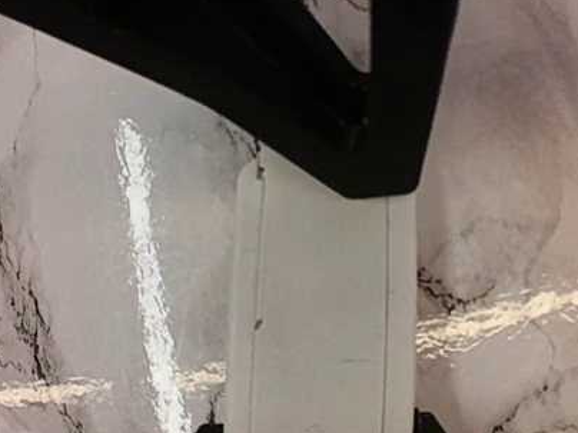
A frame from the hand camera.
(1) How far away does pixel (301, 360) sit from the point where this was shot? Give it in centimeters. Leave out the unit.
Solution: 8.6
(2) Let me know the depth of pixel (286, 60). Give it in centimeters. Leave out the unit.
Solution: 8.4
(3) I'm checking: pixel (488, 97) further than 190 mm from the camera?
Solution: no
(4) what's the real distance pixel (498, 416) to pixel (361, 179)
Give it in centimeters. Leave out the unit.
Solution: 6.3
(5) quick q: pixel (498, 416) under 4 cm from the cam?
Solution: no
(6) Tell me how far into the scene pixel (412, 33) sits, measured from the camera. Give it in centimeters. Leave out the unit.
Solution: 5.3
